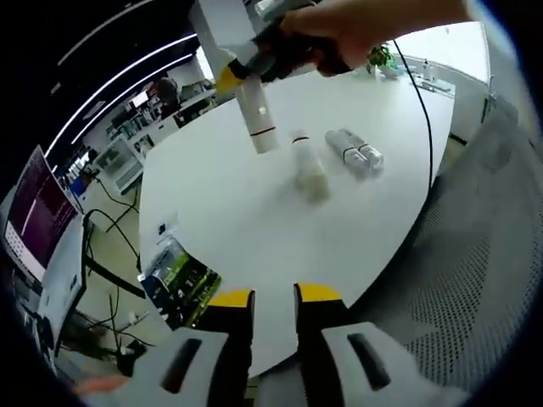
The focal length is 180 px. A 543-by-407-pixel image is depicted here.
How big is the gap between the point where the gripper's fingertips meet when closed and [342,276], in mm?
109

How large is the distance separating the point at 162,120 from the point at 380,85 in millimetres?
2318

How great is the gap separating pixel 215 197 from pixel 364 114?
18.92 inches

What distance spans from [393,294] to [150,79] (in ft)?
19.57

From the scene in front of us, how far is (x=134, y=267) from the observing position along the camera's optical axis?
1275 mm

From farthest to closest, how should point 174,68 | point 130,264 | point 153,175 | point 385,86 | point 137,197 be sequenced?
point 174,68 → point 137,197 → point 130,264 → point 385,86 → point 153,175

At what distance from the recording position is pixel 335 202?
0.26 meters

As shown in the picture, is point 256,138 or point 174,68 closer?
point 256,138

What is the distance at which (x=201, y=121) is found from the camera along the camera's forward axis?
2.796ft

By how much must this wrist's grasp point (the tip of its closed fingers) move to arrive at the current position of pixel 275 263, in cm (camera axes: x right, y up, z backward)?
(0.3, -2.6, -10.0)

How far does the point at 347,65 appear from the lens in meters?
0.15

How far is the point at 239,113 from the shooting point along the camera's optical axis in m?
0.72

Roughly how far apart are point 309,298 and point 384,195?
0.748 feet

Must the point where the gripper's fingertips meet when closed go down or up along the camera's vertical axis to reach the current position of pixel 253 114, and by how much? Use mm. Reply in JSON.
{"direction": "up", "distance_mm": 176}

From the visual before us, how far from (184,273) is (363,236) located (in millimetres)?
268

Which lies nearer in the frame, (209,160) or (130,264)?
(209,160)

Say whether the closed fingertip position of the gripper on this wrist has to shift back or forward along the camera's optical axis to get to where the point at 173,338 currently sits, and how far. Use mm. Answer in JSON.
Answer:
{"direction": "back", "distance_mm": 76}

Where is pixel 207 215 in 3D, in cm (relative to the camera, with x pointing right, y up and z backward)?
(-12.6, -2.2, -31.9)

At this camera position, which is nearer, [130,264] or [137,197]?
[130,264]

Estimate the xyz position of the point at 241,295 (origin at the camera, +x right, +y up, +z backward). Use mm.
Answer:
(-19, -54, -94)

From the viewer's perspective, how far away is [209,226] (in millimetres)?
299

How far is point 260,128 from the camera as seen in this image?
240 mm

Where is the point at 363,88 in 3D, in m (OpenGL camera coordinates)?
(0.420, 0.544, -0.639)

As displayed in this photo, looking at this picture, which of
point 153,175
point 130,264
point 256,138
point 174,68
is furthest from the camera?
point 174,68

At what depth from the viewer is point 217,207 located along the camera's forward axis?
32.7 cm

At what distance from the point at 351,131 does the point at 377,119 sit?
0.11 metres

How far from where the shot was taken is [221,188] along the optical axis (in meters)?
0.36
